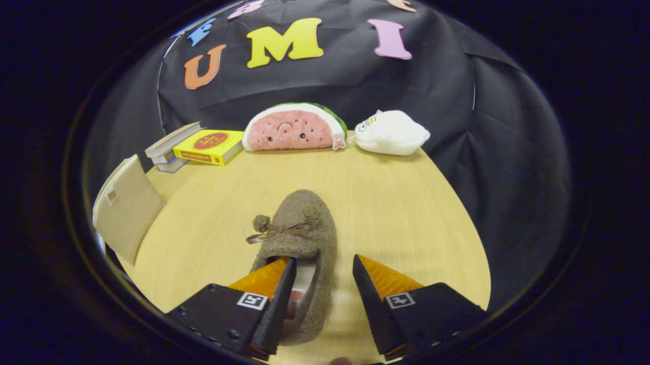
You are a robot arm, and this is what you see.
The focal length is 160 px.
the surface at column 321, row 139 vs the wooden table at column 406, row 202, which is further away The surface at column 321, row 139, it's more distant.
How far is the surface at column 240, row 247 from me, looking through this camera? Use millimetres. Maybe 201 millimetres.
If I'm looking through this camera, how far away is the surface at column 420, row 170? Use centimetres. The surface at column 420, row 170 sits about 38.7 centimetres away.
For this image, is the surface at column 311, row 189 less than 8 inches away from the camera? No.
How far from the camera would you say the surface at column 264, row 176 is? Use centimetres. It's roughly 36.2 centimetres from the lens.
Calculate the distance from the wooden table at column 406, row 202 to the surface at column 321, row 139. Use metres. It comes to 0.287 metres.
